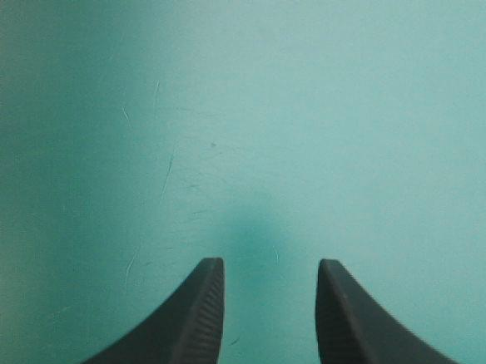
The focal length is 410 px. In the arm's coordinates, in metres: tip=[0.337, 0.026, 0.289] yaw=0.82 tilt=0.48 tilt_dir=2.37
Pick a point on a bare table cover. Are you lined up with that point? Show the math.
Bare table cover: pixel (333, 125)
Going straight down, the gripper lands at: (263, 250)
Gap right in the picture ≈ 0.057 m
Gap up in the picture ≈ 0.104 m
Picture right, in the arm's axes = (cos(yaw), sin(yaw)) = (cos(0.82), sin(0.82)) = (0.682, 0.731)
Picture up, in the arm's axes = (-sin(yaw), cos(yaw)) = (-0.731, 0.682)
Move = gap right · picture right + gap up · picture up = 0.057 · (0.682, 0.731) + 0.104 · (-0.731, 0.682) = (-0.037, 0.113) m
Goal = tip + move = (0.337, 0.026) + (-0.037, 0.113) = (0.300, 0.139) m
Length of the move = √((-0.037)² + 0.113²) = 0.119 m
Lined up (within 0.02 m)? 0.119 ≥ 0.02, so no
